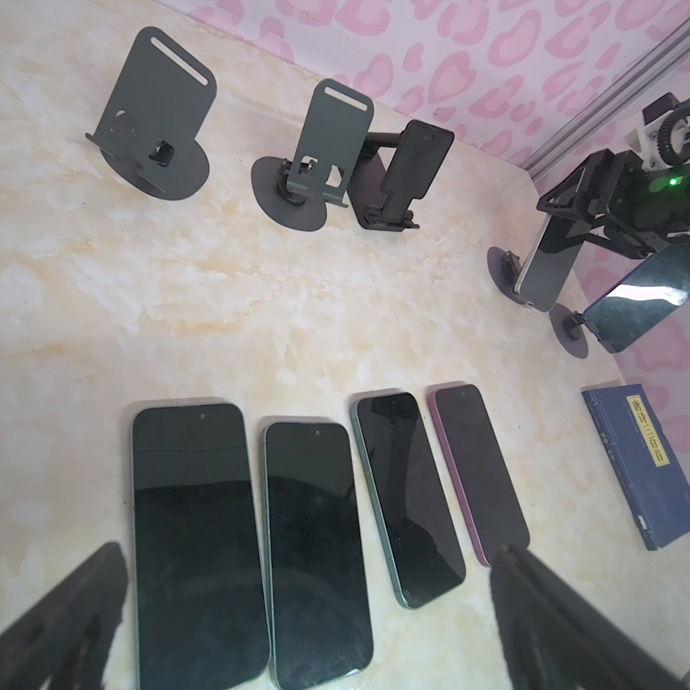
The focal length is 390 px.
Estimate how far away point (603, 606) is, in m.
0.383
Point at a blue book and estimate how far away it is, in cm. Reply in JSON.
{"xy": [662, 501], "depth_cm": 49.2}
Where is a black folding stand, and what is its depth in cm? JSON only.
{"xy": [390, 185], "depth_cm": 39.5}
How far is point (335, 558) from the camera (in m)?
0.263
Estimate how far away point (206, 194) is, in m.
0.335
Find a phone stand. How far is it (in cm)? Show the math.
Pixel: (164, 94)
Edges: (132, 184), (196, 60)
Size in pixels = √((196 - 132)² + (184 - 60)²) = 140 px
True size ≈ 9.9 cm
Depth = focal length × true size / size in pixels = 390 × 9.9 / 140 = 27.6 cm
